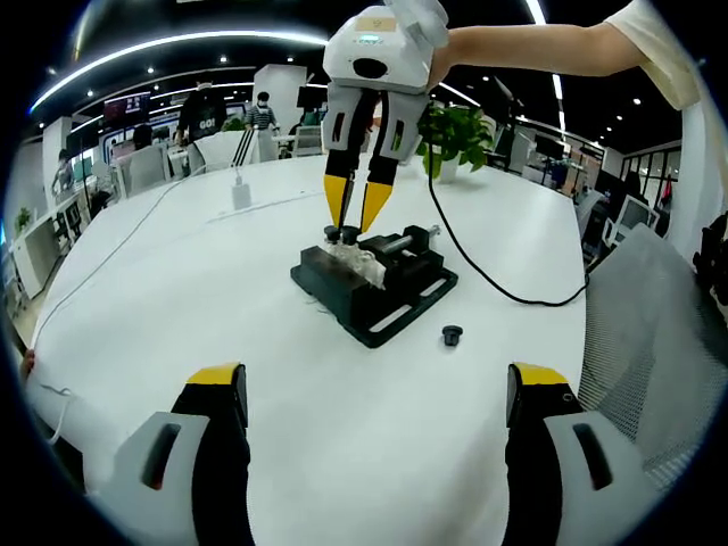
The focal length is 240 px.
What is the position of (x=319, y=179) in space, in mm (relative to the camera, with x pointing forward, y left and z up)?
(682, 160, 258)

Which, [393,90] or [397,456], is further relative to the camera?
[393,90]

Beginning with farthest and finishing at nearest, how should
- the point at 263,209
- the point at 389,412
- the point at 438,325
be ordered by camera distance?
1. the point at 263,209
2. the point at 438,325
3. the point at 389,412

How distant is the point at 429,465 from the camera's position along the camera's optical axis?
109 millimetres

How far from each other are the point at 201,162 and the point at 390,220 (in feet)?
3.110

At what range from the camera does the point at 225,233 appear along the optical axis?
0.348 meters

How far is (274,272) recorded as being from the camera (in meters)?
0.271

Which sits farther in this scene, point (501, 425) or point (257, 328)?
point (257, 328)

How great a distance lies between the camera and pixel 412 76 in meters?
0.128

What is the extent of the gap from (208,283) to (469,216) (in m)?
0.509

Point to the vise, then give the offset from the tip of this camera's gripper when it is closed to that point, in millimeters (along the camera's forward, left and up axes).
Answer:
(375, 284), offset (99, 0, 41)

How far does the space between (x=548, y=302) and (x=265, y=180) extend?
0.764 meters

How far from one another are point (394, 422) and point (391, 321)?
0.098 meters

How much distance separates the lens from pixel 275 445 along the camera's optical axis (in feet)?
0.368

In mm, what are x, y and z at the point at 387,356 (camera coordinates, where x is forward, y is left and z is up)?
(186, -12, -75)

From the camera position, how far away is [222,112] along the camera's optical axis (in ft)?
5.782

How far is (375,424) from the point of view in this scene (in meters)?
0.135

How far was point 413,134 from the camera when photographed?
16.9cm
